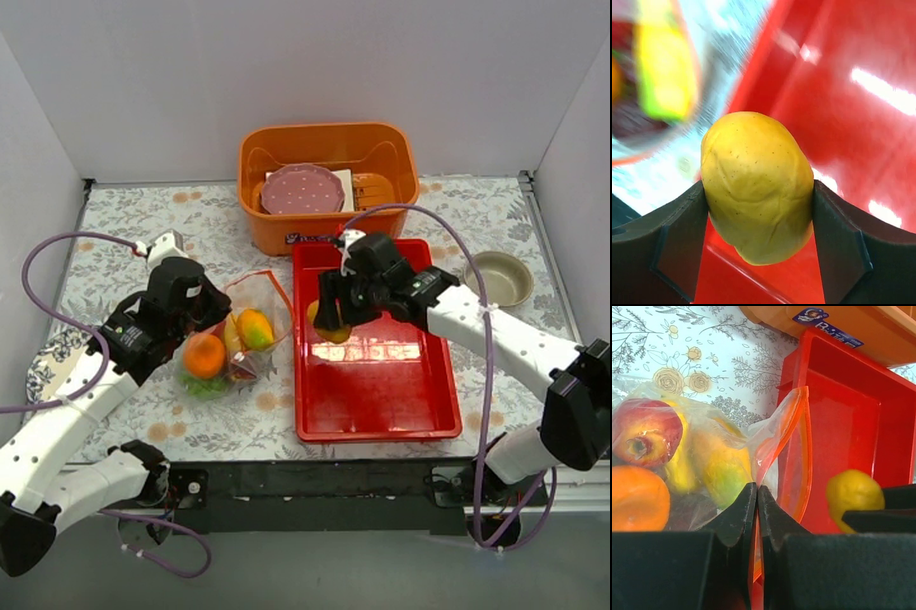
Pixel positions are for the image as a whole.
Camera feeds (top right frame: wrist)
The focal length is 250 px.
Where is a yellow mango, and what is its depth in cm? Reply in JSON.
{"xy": [756, 178], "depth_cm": 11.5}
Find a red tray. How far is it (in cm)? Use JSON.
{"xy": [889, 145], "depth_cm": 24.0}
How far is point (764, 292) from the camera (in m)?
0.32
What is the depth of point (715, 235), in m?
0.33
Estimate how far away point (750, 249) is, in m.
0.13
